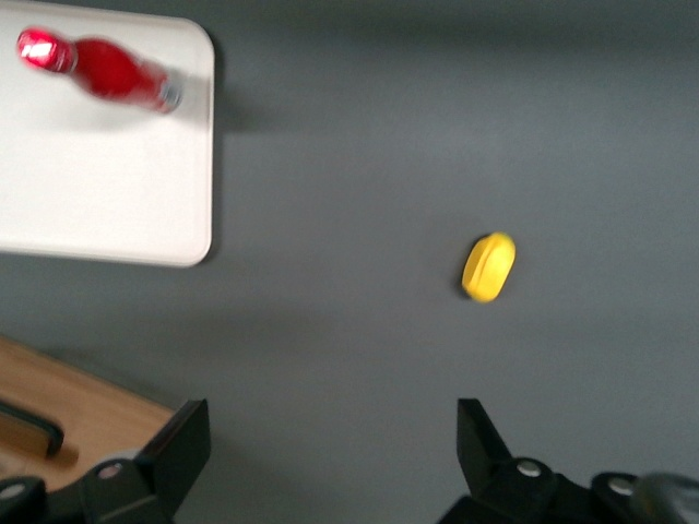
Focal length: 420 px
If you measured from the camera, would the cream tray at (99,186) or the coke bottle at (102,68) be closer?
Answer:
the coke bottle
Judge whether pixel (542,454) lies more than 0.4 meters away from the camera.
Answer:
yes
Camera-to-pixel (34,287) range? No need to be exact.
Answer:
roughly 0.51 meters
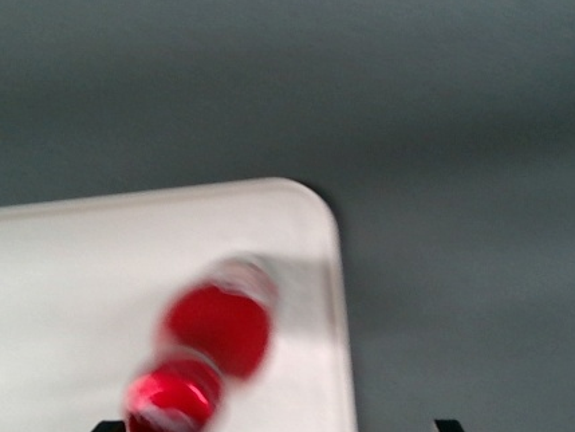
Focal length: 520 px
If you measured from the camera, would the tray at (6,333) or the coke bottle at (200,361) be closer?
Answer:
the coke bottle
Judge whether pixel (531,377) lies more than 0.8 meters away from the camera.
Answer:
no
Camera-to-pixel (286,277) range? No need to be exact.
Answer:
roughly 0.33 meters
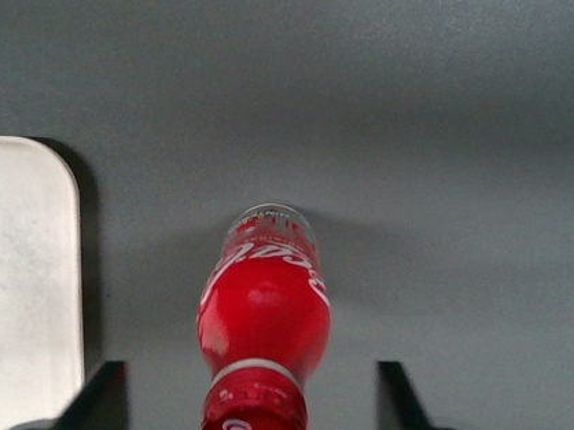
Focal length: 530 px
If you measured from the camera, would the coke bottle at (262,329) or pixel (224,109) be closer?
Answer:
the coke bottle at (262,329)
Judge whether pixel (43,54) lies more than 0.1 meters away from the camera.
Answer:
yes
Camera-to-pixel (83,177) range? No need to be exact.
Answer:
roughly 0.30 meters
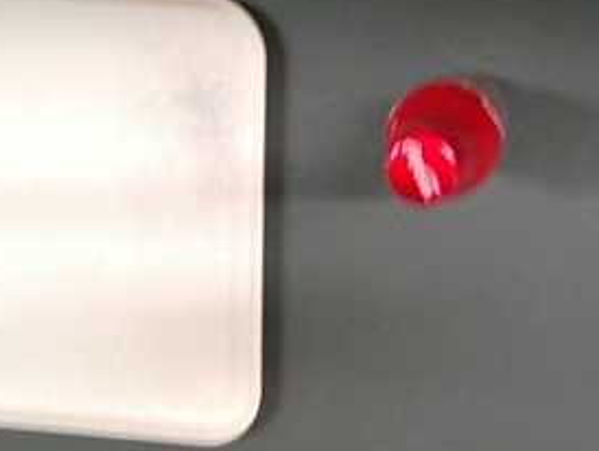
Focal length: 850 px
If you measured from the camera, would pixel (62,176) or the bottle at (444,141) be closer?
Answer:
the bottle at (444,141)
Judge whether pixel (300,285) lies more than 0.3 meters away from the camera.
Answer:
yes
Camera-to-pixel (547,198) range? No need to be exact.
Answer:
roughly 0.46 meters
